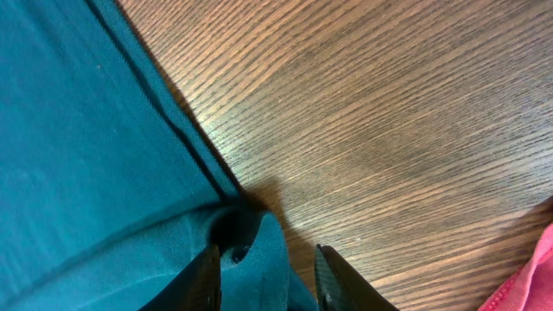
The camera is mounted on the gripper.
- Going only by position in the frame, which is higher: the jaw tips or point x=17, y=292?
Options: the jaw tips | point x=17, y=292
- the jaw tips
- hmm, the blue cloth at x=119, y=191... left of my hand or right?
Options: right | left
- left
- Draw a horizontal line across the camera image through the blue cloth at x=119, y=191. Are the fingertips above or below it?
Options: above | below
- below
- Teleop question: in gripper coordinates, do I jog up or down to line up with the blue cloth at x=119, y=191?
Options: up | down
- down
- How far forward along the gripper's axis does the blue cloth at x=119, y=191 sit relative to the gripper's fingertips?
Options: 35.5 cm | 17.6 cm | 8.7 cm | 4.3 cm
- 8.7 cm
